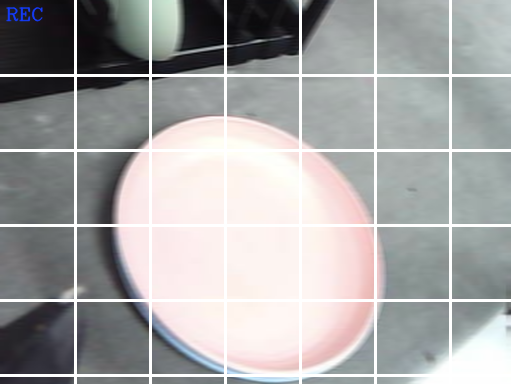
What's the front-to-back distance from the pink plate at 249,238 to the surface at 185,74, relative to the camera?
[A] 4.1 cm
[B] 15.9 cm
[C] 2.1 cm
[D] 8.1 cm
D
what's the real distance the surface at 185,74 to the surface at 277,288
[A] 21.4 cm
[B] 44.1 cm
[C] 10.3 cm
A
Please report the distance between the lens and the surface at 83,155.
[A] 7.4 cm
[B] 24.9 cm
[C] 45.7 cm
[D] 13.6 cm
C
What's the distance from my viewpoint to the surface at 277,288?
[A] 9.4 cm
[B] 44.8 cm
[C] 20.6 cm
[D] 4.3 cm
B
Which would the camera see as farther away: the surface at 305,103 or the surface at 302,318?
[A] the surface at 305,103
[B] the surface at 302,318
A
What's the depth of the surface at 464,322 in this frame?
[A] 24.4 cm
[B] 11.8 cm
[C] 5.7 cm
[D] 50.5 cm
D
